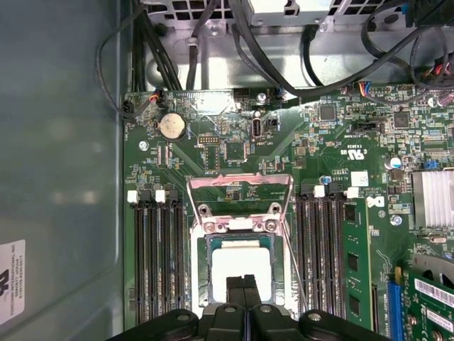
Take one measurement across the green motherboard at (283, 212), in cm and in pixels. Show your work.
Real size ≈ 22.6 cm
Edge pixels: (125, 210), (415, 215)
Apparent size = √((415 - 125)² + (215 - 210)²) = 290 px
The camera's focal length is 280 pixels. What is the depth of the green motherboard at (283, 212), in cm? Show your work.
Depth = focal length × real size / apparent size = 280 × 22.6 / 290 = 21.8 cm
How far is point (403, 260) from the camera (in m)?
0.213
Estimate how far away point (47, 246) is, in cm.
13.2
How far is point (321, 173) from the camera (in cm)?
21.9
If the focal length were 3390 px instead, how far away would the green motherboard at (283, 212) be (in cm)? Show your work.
Depth = focal length × real size / apparent size = 3390 × 22.6 / 290 = 264.2 cm
